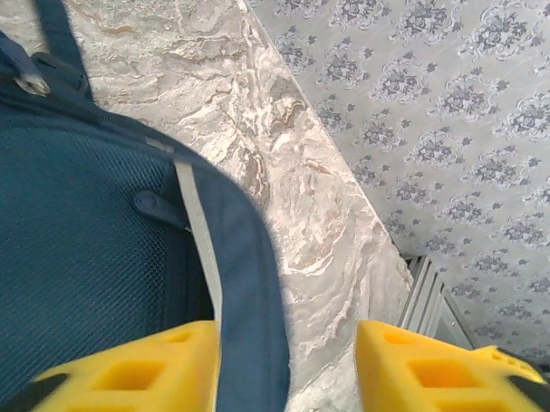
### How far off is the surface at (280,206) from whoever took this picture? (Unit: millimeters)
Maybe 427 millimeters.

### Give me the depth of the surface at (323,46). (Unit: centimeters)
Looks like 51.5 centimeters.

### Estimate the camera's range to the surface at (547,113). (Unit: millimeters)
I'd estimate 422 millimeters.

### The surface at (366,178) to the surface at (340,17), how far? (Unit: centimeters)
They're about 26.0 centimeters apart.

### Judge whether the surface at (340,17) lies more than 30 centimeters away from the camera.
yes

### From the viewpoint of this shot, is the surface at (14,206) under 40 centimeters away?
yes

